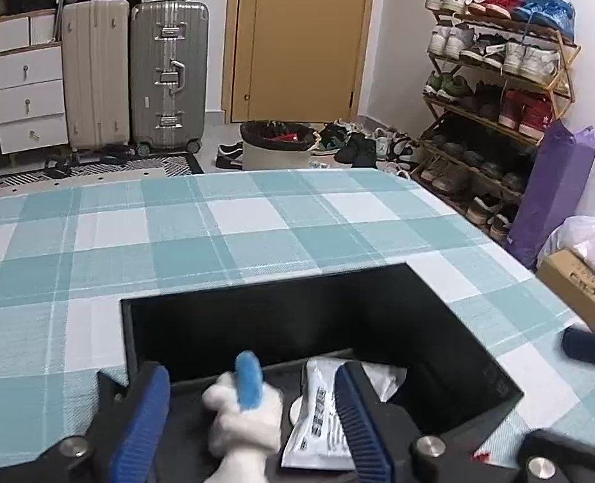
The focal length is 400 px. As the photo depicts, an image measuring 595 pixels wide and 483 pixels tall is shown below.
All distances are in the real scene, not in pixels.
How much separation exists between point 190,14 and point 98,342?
1.658 meters

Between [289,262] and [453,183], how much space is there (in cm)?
158.9

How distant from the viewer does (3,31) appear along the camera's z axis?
1.154m

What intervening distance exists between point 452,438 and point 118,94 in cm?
181.2

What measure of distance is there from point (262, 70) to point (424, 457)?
8.012ft

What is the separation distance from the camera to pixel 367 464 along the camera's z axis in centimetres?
8.3

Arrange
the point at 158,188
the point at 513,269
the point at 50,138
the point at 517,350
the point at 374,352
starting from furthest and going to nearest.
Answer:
the point at 50,138, the point at 158,188, the point at 513,269, the point at 517,350, the point at 374,352

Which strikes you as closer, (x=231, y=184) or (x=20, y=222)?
(x=20, y=222)

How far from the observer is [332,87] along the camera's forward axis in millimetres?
2484

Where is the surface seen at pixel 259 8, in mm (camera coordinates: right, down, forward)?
(-185, -1374, 2013)

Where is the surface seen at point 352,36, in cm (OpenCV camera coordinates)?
(38.8, -134.9, 232.8)

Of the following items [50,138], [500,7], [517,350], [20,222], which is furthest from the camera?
[50,138]

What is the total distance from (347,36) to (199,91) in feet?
3.901

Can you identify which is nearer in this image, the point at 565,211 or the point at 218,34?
the point at 565,211

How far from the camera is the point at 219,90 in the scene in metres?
2.212

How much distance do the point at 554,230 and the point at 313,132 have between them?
0.963 meters

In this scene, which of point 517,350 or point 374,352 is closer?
point 374,352

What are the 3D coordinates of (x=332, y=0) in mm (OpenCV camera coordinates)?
(258, -1516, 2140)

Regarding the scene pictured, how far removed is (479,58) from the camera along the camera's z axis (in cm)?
132.6

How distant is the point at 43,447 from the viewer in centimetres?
16.6

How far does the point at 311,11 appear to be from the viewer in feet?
7.019

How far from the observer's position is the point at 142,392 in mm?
94

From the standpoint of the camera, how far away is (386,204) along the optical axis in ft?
1.678
